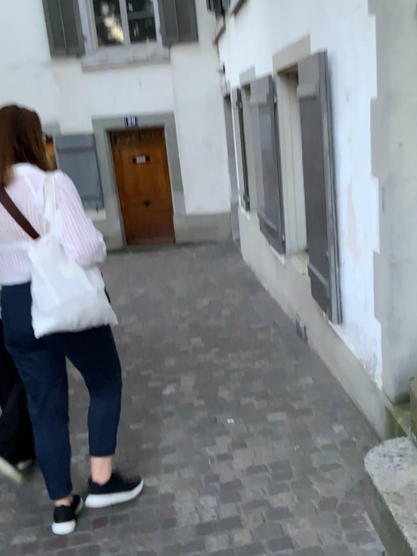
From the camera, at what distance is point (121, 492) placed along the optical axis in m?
2.90

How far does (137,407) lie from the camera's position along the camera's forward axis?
4.07 m

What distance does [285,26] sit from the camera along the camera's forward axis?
4349mm

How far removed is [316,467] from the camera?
9.74ft

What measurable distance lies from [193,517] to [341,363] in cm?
142

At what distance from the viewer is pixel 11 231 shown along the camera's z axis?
8.10 ft

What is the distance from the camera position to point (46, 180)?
248cm

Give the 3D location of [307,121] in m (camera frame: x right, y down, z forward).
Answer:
(0.58, -0.92, 3.95)

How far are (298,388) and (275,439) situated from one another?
27.7 inches

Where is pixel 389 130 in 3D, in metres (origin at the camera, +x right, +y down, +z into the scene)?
(0.73, -0.59, 2.71)

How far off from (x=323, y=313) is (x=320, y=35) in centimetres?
150

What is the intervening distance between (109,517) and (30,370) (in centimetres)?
72

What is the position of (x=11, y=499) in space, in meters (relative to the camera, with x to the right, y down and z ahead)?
(-0.92, 1.03, 3.10)

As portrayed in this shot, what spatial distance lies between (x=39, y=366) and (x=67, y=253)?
0.51 metres

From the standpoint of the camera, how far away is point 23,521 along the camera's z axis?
286 centimetres

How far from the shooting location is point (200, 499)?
284 cm

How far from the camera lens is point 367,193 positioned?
297 cm
